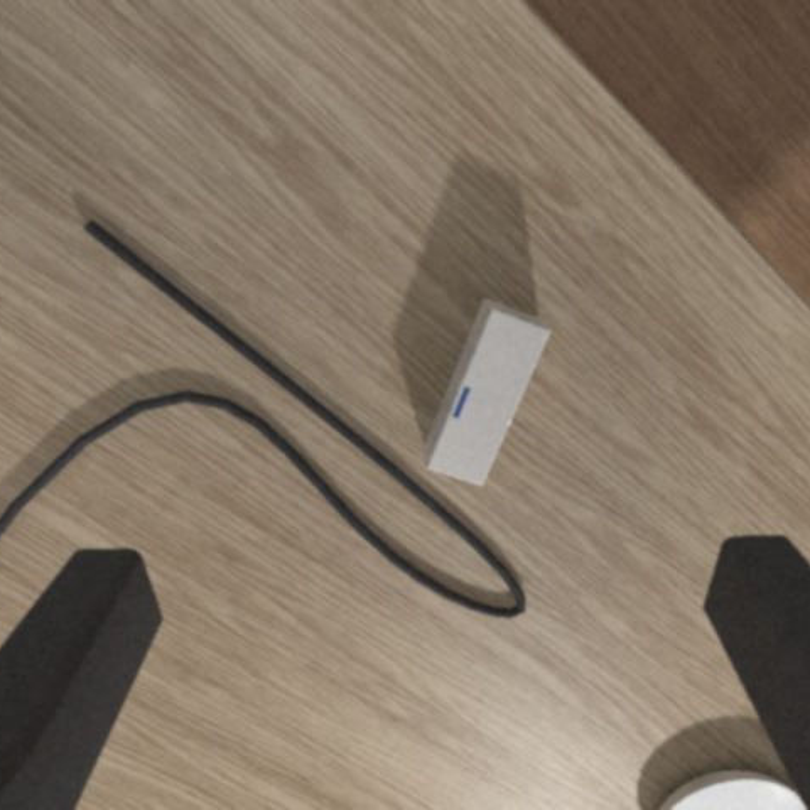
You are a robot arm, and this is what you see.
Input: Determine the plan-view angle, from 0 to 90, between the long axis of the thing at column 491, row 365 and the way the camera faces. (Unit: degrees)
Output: about 21°
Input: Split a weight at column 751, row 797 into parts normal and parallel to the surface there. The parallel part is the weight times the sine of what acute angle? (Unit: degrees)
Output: about 0°
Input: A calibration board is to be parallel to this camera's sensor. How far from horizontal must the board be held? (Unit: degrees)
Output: about 19°
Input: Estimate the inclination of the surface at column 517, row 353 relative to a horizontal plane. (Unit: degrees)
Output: about 0°
